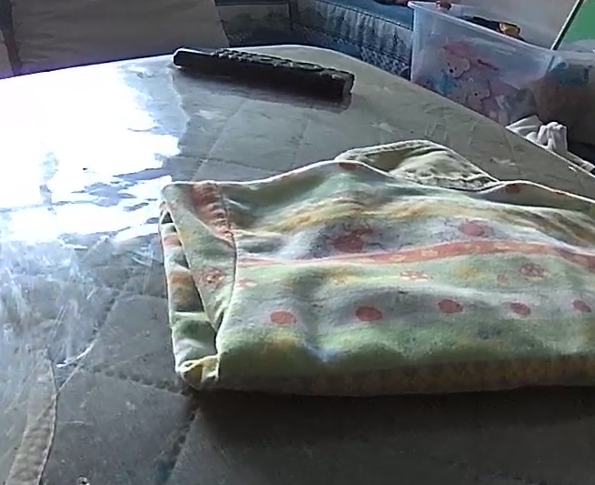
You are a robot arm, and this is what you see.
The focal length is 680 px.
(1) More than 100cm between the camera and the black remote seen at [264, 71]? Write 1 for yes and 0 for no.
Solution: 0
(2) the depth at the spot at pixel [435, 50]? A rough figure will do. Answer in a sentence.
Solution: The spot at pixel [435, 50] sits 167cm from the camera.
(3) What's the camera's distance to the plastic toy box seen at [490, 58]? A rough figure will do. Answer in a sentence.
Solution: From the lens, the plastic toy box seen at [490, 58] is about 155cm away.
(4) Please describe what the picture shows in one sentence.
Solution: The picture shows a folded, multicoloured patterned cloth item on a table with a shiny covering, with a remote control behind it and a translucent plastic container in the background.
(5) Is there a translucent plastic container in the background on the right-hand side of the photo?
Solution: Yes, there is.
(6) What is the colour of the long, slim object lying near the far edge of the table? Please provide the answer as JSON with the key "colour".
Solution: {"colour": "black"}
